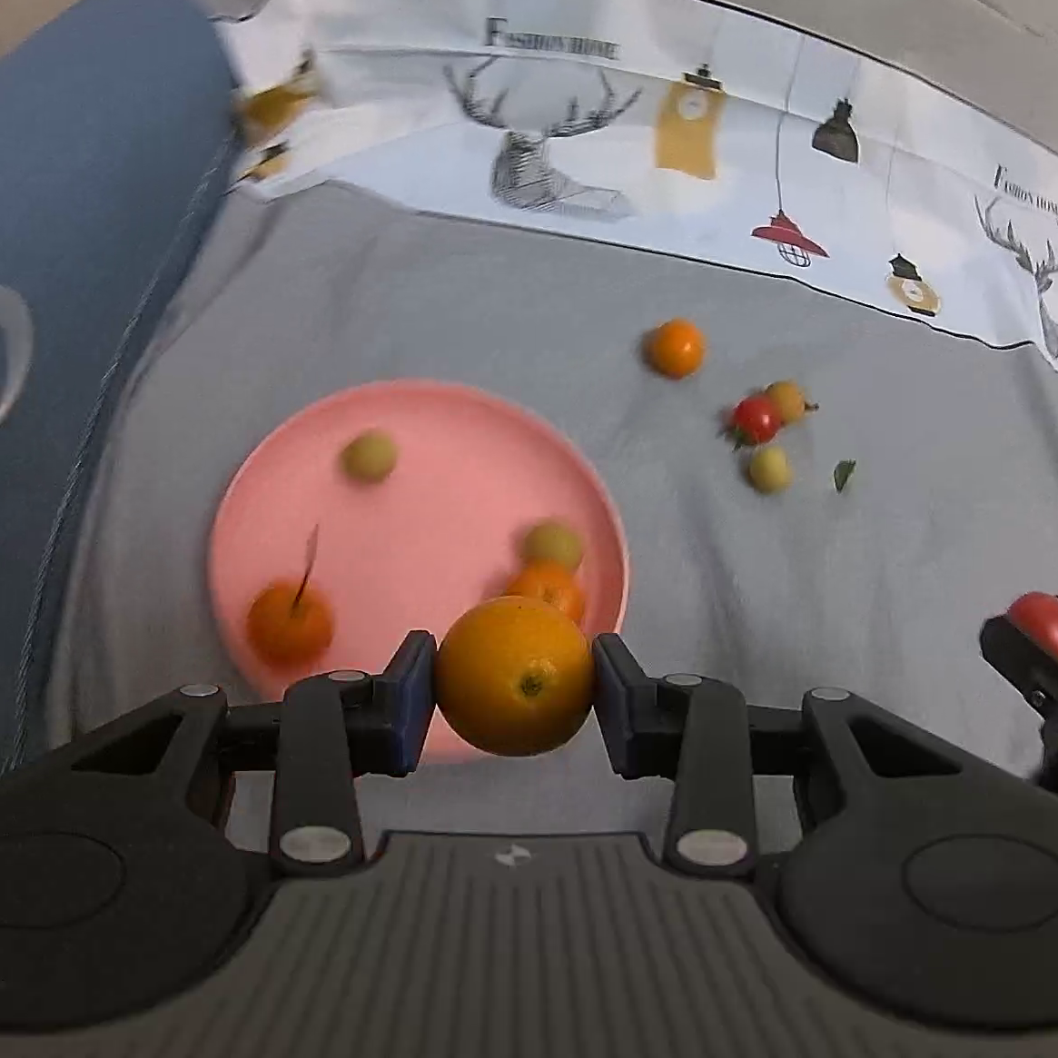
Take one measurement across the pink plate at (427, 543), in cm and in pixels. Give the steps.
Physical size ≈ 19.8 cm
Edge pixels: (209, 564), (602, 485)
Apparent size = √((602 − 209)² + (564 − 485)²) = 401 px
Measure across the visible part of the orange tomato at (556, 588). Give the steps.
Physical size ≈ 3.3 cm
Edge pixels: (518, 573), (584, 600)
Apparent size = √((584 − 518)² + (600 − 573)²) = 71 px
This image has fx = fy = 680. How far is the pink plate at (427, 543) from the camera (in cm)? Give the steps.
Depth = focal length × physical size ÷ apparent size = 680 × 19.8 ÷ 401 = 33.6 cm
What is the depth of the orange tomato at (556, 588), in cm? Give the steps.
Depth = focal length × physical size ÷ apparent size = 680 × 3.3 ÷ 71 = 31.6 cm
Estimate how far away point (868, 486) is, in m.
0.416
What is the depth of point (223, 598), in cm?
27.9
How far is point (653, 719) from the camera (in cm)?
10.1
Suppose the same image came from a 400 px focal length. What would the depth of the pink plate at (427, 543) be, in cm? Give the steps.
Depth = focal length × physical size ÷ apparent size = 400 × 19.8 ÷ 401 = 19.8 cm
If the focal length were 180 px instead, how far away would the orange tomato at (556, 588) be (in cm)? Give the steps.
Depth = focal length × physical size ÷ apparent size = 180 × 3.3 ÷ 71 = 8.4 cm
